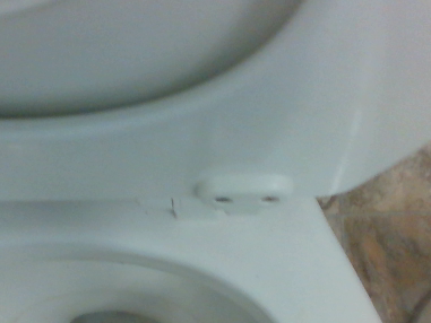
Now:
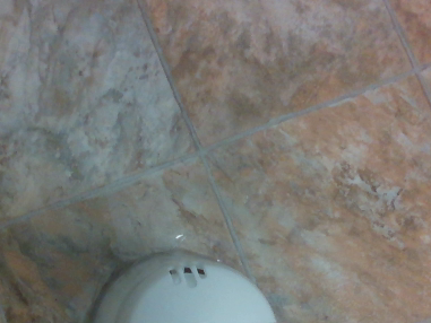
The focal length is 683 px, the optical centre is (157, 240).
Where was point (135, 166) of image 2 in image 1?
out of view
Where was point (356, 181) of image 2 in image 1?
out of view
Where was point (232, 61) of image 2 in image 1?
out of view
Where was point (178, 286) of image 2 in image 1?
out of view
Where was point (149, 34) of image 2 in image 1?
out of view
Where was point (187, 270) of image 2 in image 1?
out of view
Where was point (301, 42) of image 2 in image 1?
out of view
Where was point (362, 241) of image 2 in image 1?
out of view
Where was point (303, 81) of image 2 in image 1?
out of view
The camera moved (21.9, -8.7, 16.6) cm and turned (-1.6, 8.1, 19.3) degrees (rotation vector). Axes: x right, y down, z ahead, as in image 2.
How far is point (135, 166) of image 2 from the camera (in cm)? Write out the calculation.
In image 1: out of view, so can't triangulate
Depth by eye ≈ 57.3 cm
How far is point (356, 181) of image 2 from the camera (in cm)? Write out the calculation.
In image 1: out of view, so can't triangulate
Depth by eye ≈ 57.6 cm
